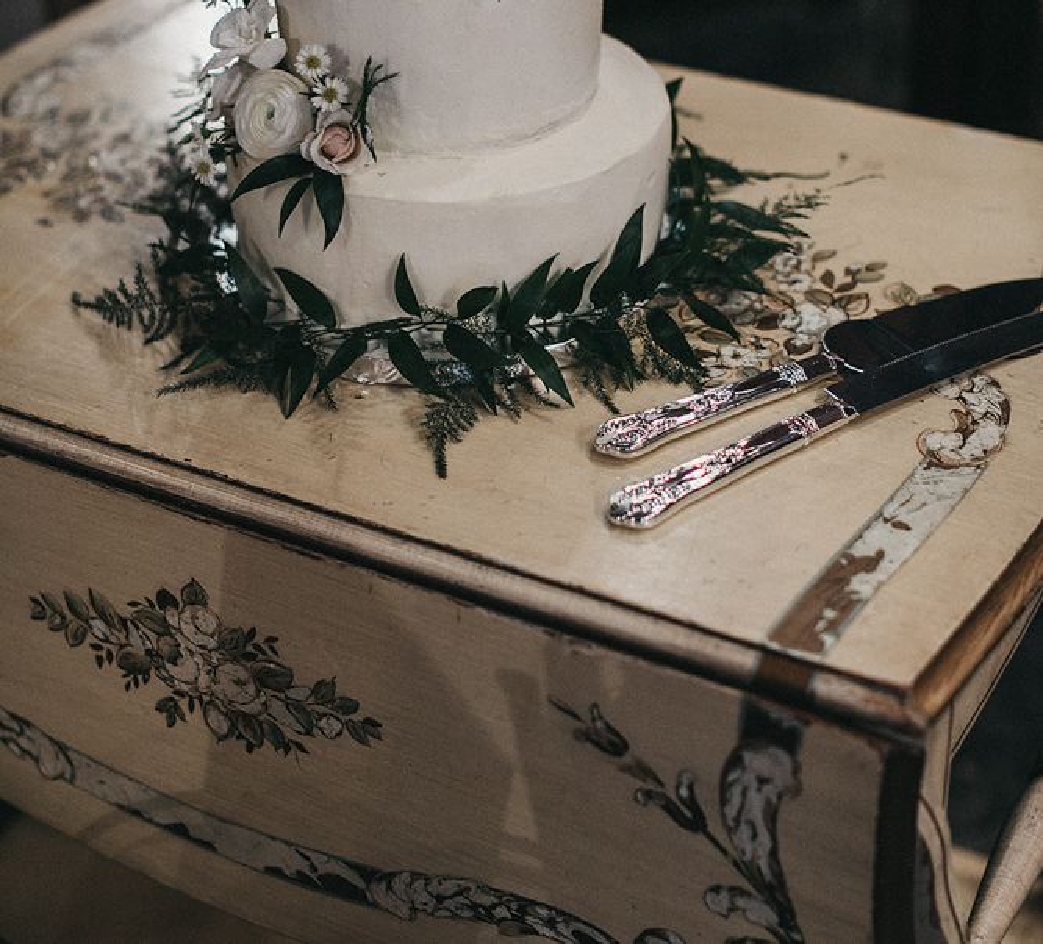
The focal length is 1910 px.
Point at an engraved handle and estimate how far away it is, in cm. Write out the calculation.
Pixel: (721, 466)
Edges: (609, 519), (849, 407)
Size in the image = √((849 - 609)² + (519 - 407)²) = 265 px
Real size ≈ 13.5 cm
Distance from the camera = focal length · real size / size in the image = 1910 · 13.5 / 265 = 97.3 cm
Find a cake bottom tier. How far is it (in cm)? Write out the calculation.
Pixel: (482, 203)
Edges: (263, 272), (670, 144)
Size in the image = √((670 - 263)² + (272 - 144)²) = 427 px
Real size ≈ 22.8 cm
Distance from the camera = focal length · real size / size in the image = 1910 · 22.8 / 427 = 102.0 cm
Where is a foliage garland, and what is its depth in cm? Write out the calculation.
Pixel: (462, 336)
Edges: (80, 305), (762, 286)
Size in the image = √((762 - 80)² + (305 - 286)²) = 682 px
Real size ≈ 37.8 cm
Distance from the camera = focal length · real size / size in the image = 1910 · 37.8 / 682 = 105.9 cm
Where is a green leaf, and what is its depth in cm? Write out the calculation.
Pixel: (621, 263)
Edges: (601, 307), (643, 207)
Size in the image = √((643 - 601)² + (307 - 207)²) = 108 px
Real size ≈ 5.9 cm
Distance from the camera = focal length · real size / size in the image = 1910 · 5.9 / 108 = 104.3 cm
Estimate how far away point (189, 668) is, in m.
1.047
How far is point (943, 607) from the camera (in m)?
0.904
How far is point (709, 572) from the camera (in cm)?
92.6
